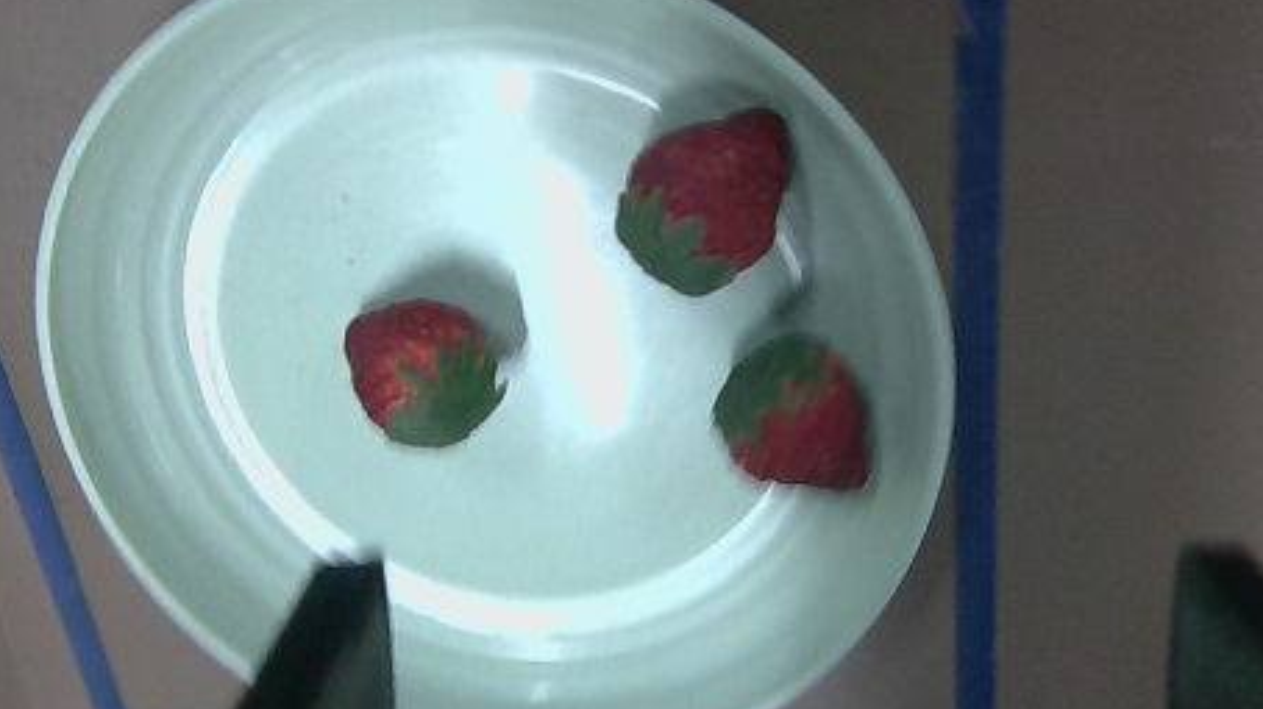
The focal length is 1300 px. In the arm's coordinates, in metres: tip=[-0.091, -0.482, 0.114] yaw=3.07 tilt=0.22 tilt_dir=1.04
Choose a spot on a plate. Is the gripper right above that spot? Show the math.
Plate: at (379, 118)
Going straight down, the gripper lands at: (808, 252)
Offset right in the image ≈ -0.087 m
Offset up in the image ≈ 0.027 m
Image right, in the arm's axes = (cos(yaw), sin(yaw)) = (cos(3.07), sin(3.07)) = (-0.997, 0.072)
Image up, in the arm's axes = (-sin(yaw), cos(yaw)) = (-0.072, -0.997)
Move = offset right × image right + offset up × image up = -0.087 × (-0.997, 0.072) + 0.027 × (-0.072, -0.997) = (0.085, -0.033) m
Goal = tip + move = (-0.091, -0.482) + (0.085, -0.033) = (-0.006, -0.515) m
Length of the move = √(0.085² + (-0.033)²) = 0.091 m
Lined up (within 0.02 m)? 0.091 ≥ 0.02, so no
